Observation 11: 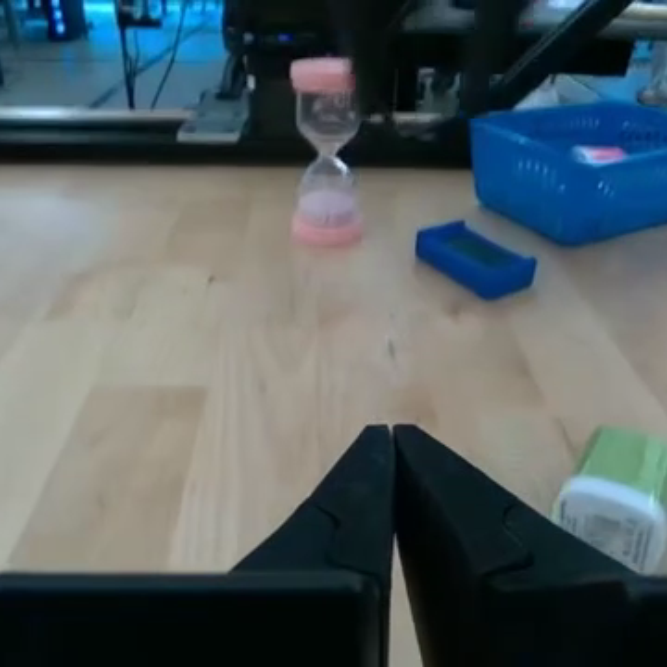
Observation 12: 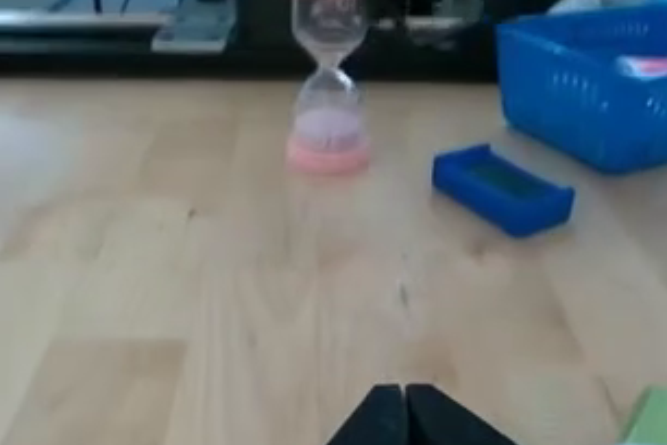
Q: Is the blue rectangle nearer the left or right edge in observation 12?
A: Right.
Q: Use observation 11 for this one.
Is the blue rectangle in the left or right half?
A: Right.
